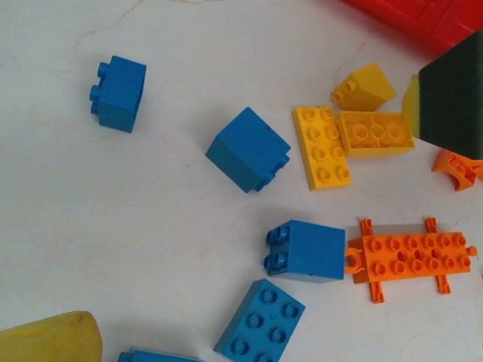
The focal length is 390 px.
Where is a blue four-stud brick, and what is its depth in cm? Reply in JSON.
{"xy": [261, 330], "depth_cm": 21.8}
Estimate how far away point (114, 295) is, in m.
0.21
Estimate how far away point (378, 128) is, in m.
0.30
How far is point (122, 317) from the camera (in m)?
0.21
